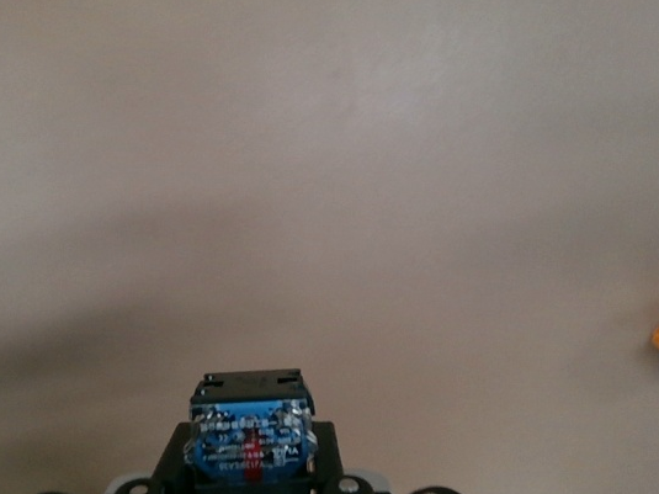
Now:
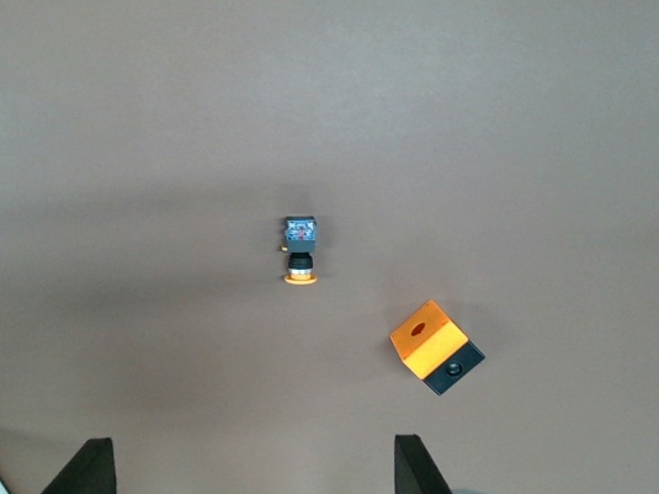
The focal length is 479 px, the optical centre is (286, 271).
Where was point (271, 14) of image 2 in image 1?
out of view
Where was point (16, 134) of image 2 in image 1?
[178, 135]
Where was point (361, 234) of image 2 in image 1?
[617, 213]
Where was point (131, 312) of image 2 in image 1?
[331, 350]
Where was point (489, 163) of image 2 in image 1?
out of view
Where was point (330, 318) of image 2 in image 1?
[578, 324]
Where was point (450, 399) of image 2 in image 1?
out of view
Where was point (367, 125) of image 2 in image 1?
[628, 72]
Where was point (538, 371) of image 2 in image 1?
out of view
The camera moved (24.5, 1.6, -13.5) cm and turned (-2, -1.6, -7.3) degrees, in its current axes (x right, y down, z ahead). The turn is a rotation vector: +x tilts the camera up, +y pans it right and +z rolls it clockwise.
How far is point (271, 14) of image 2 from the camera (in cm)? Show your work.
Match in image 1: out of view, so can't triangulate
Depth by eye ≈ 50.8 cm
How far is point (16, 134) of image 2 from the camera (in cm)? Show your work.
Match in image 1: (178, 135)
Lens distortion: small
With the camera's turn undone = (178, 135) rotated by (2, 1.6, 7.3) degrees = (210, 106)
Shift in x = 210 − 16 = 194 px
Pixels from centre = 210 − 286 = -76 px
Depth = (focal length × move right − pixels from centre × move ahead) ÷ shift = (479 × 24.5 − (-76) × (-13.5)) ÷ 194 = (11735.5 − 1026) ÷ 194 = 10709.5 ÷ 194 = 55.2 cm
